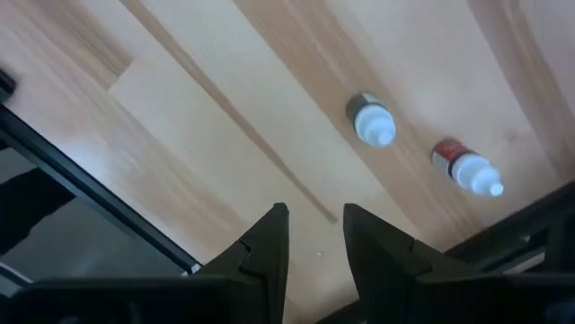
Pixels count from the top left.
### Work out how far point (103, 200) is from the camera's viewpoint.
19.2 cm

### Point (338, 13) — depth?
14.6 cm

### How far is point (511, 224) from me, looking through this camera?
19.2 cm

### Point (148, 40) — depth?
15.2 cm

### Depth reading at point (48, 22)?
14.8 cm

